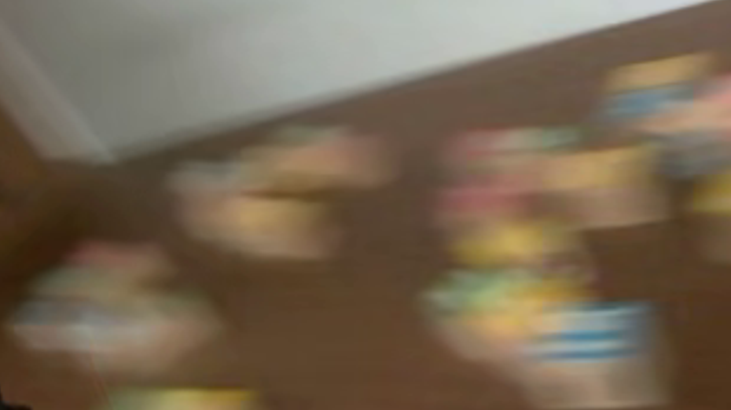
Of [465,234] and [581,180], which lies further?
[465,234]

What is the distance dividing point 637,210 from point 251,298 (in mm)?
267

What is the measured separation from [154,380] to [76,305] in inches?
5.59

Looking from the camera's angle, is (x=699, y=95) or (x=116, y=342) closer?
(x=699, y=95)

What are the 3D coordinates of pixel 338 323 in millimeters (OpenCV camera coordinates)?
(-16, 70, 464)

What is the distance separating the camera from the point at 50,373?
1.951ft

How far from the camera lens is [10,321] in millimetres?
723

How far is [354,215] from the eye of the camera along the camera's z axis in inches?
22.19

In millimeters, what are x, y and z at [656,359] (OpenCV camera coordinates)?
(124, 65, 328)

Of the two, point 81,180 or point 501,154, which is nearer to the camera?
point 501,154

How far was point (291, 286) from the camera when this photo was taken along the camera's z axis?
1.727 feet

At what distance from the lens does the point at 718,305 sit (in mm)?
334

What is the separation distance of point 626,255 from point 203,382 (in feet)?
0.867

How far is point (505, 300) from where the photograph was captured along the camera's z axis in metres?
0.359

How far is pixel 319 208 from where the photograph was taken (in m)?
0.603

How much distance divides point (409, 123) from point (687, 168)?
0.286m

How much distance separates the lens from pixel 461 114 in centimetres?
61.9

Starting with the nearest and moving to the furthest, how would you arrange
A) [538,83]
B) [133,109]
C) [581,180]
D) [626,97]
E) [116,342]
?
[581,180], [626,97], [116,342], [538,83], [133,109]

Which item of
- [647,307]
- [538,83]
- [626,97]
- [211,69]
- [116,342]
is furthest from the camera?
[211,69]

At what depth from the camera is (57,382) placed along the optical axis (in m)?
0.580

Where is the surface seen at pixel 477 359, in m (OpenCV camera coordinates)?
(0.056, 0.075, 0.383)

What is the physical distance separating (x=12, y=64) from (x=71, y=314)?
571 millimetres

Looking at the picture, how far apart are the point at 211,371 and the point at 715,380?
0.301 metres
